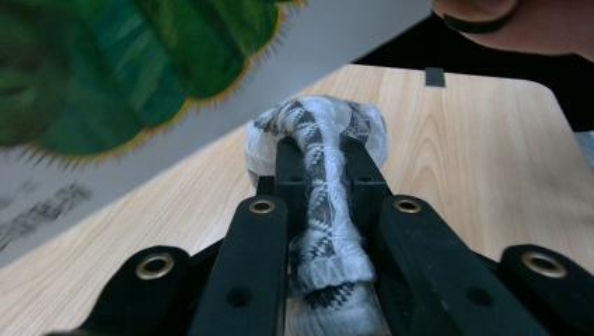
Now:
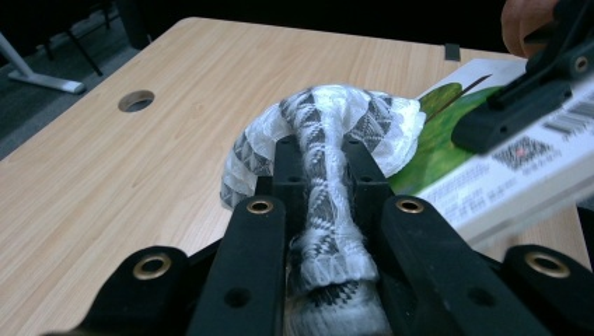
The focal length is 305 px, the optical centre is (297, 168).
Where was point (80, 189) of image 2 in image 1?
out of view
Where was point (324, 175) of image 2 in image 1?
moved
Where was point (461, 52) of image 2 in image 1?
[446, 77]
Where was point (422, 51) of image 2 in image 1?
[397, 76]
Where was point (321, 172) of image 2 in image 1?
moved
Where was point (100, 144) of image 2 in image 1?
out of view
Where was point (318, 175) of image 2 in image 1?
moved
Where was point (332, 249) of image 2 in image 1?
moved
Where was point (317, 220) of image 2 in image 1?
moved
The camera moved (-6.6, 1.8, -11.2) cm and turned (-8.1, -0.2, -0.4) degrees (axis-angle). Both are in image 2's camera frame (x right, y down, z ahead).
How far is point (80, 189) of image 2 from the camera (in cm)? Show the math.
In image 1: out of view, so can't triangulate
Depth: about 32.1 cm
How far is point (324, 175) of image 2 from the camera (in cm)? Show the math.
In image 1: it moved, so can't triangulate
Depth: about 9.1 cm
